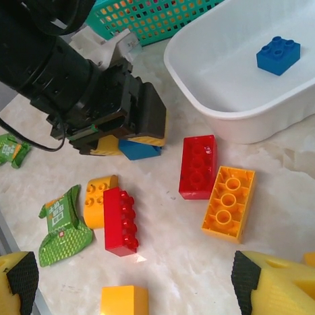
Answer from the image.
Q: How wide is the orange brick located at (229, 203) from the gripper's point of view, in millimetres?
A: About 34 millimetres.
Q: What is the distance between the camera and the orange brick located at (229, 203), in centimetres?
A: About 24 centimetres.
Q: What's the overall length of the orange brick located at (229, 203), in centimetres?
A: About 6 centimetres.
